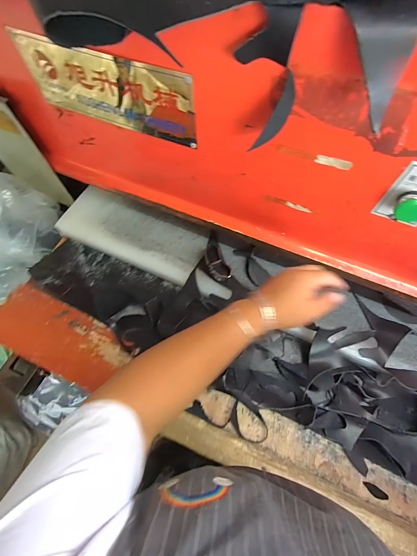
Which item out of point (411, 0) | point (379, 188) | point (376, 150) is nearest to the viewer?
point (411, 0)

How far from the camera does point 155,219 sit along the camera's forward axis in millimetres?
593

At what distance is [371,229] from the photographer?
1.257ft

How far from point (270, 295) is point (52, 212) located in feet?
1.84

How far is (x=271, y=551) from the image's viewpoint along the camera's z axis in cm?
19.1

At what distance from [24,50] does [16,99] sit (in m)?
0.14

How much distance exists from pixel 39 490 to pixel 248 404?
32.3 cm

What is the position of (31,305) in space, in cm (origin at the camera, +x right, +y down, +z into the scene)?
(-34.6, 5.2, 54.0)

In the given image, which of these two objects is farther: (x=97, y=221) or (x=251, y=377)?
(x=97, y=221)

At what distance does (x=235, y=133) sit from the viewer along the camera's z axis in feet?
1.15

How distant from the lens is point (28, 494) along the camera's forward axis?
0.655 ft

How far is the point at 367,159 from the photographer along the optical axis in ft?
0.98

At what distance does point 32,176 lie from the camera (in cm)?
69.7

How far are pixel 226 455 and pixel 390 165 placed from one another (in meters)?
0.44

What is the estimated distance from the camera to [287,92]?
0.27 m

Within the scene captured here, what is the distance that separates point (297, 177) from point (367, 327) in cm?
30.9

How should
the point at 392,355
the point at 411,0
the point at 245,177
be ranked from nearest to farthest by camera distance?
the point at 411,0
the point at 245,177
the point at 392,355

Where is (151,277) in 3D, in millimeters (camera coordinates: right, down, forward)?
(-123, -3, 584)

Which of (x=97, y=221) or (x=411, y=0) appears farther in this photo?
(x=97, y=221)

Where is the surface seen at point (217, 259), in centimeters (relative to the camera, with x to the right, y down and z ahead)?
(1.9, -3.7, 52.0)

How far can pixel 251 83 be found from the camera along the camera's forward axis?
283 mm

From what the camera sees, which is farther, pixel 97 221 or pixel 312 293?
pixel 97 221

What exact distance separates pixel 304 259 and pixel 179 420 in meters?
0.34
